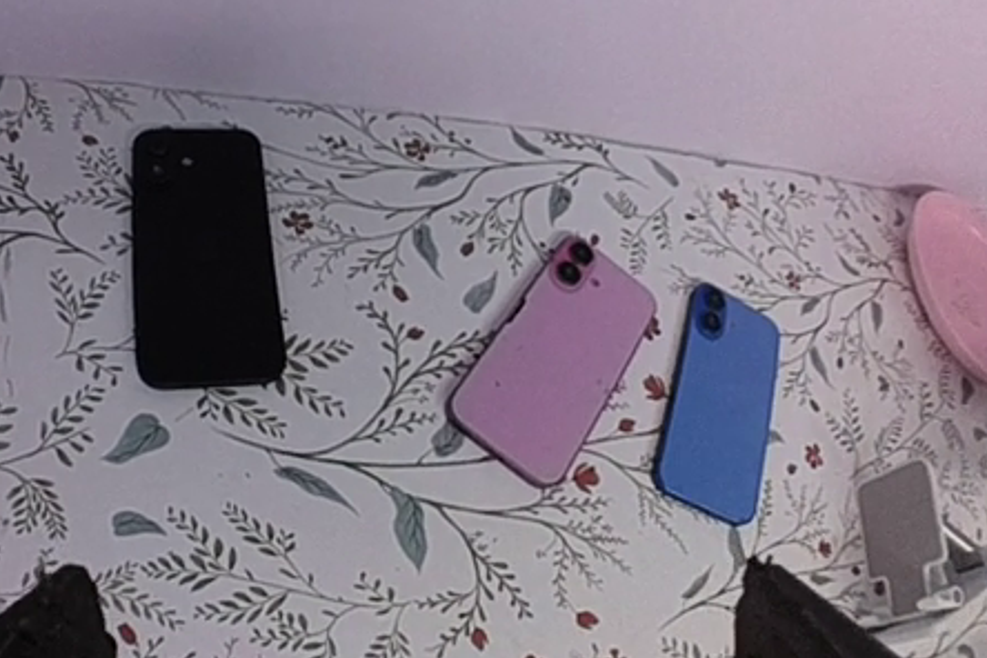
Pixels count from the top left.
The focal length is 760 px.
Projected onto the approach axis, the distance from the fingertips to the phone seen at [205, 267] comes to 26 cm.
Taken left-right from the claw, the phone seen at [205, 267] is located 11 cm to the left.
